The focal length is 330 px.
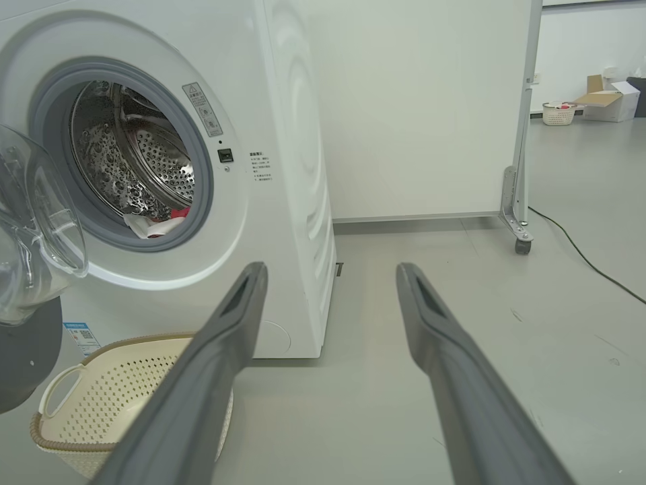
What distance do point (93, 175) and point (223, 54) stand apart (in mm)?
384

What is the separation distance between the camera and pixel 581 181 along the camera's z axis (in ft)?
5.19

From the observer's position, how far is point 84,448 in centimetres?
43.7

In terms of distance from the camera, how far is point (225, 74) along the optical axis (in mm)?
466

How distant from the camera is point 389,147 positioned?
1110 mm

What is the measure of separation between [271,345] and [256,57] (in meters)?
0.53

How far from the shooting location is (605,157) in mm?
1879

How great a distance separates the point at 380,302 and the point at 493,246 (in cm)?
49.5

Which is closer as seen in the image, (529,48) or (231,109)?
(231,109)

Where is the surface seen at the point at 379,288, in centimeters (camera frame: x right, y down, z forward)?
(16.7, 13.5, 98.0)

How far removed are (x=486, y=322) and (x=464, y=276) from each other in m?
0.21

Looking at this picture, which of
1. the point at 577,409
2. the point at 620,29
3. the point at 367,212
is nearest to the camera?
the point at 577,409

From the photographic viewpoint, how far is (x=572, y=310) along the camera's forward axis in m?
0.81

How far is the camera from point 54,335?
0.44m

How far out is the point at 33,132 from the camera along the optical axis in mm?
548

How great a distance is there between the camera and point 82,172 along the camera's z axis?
0.63 metres

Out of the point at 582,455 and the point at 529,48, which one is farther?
the point at 529,48

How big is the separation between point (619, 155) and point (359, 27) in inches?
71.89

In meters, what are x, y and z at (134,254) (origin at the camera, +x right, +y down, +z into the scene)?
(-0.362, 0.024, 0.640)

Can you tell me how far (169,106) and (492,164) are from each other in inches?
38.72

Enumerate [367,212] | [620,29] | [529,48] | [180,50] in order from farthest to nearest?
1. [620,29]
2. [367,212]
3. [529,48]
4. [180,50]

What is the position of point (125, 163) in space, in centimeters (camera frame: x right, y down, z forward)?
(-40.7, -16.3, 69.7)

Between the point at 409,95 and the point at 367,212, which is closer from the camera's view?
the point at 409,95
